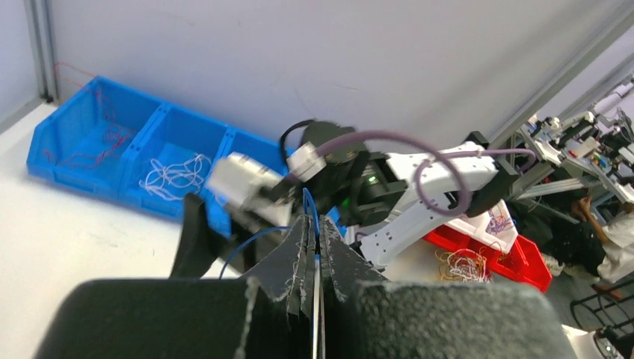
[request] How much distance separates the camera from the spot at pixel (289, 280), in cm? No need to be exact.
[reply] The spot at pixel (289, 280) sits about 7 centimetres away.
[request] So how far away from us is the spot at pixel (598, 136) in this picture, in cm? No need to be exact.
[reply] Roughly 230 centimetres.
[request] Estimate the real-world distance between the spot at pixel (598, 136) and the spot at pixel (449, 47). Measure in cm. No need to be exact.
[reply] approx 237 centimetres
[request] Between the spot at pixel (27, 283) and the spot at pixel (449, 47), what's closest to the camera?
[reply] the spot at pixel (27, 283)
[request] From the camera's point of view, is the spot at pixel (204, 335) more than 6 centimetres away?
[reply] No
[request] Find the distance between the spot at pixel (362, 105) and the camera. Measure in cm. No need to be exact.
[reply] About 77 centimetres from the camera.
[request] Compute the depth of the spot at pixel (32, 113) in camera coordinates. Measure in cm. No need to be exact.
[reply] 70 centimetres.
[request] The spot at pixel (362, 105) and the spot at pixel (32, 113): distance, in cm? No need to be exact.
[reply] roughly 73 centimetres
